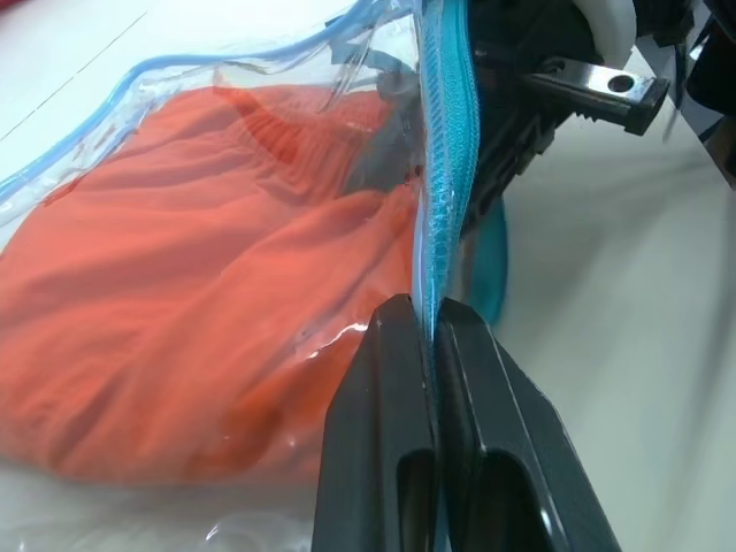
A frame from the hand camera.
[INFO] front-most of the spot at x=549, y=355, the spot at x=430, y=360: the spot at x=430, y=360
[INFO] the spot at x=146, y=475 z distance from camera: 11.9 cm
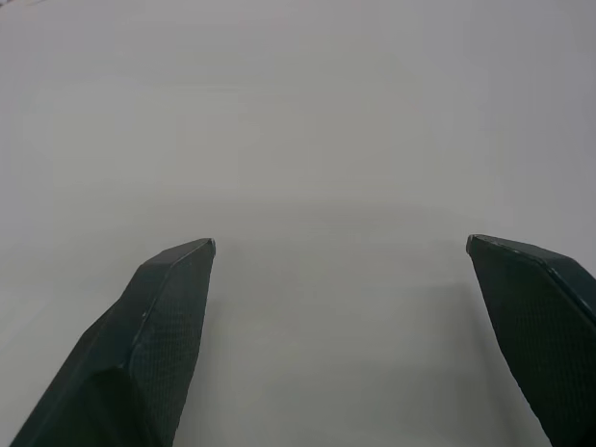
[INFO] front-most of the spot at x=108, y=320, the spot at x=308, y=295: the spot at x=108, y=320
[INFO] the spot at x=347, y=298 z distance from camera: 10.7 cm
